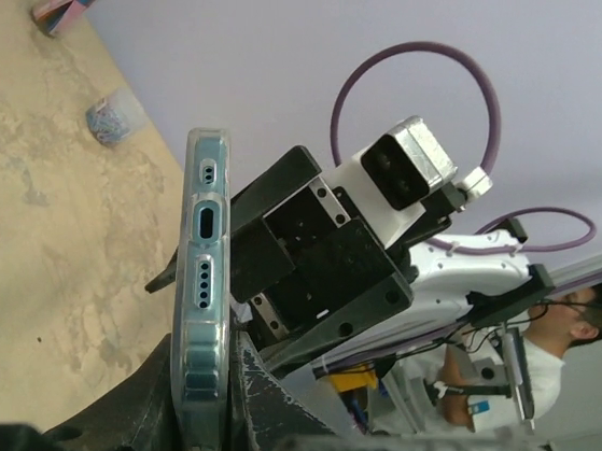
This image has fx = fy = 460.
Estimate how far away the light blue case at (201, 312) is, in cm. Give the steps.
Actual size ≈ 1.1 cm
Endpoints: (174, 312), (229, 313)
Apparent size = sqrt((229 - 174)^2 + (313 - 312)^2) = 55 px
Depth = focal length * actual size / apparent size = 460 * 1.1 / 55 = 9.2 cm
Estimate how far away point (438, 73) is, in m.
0.669
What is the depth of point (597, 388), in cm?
258.1
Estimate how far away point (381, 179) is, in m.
0.278
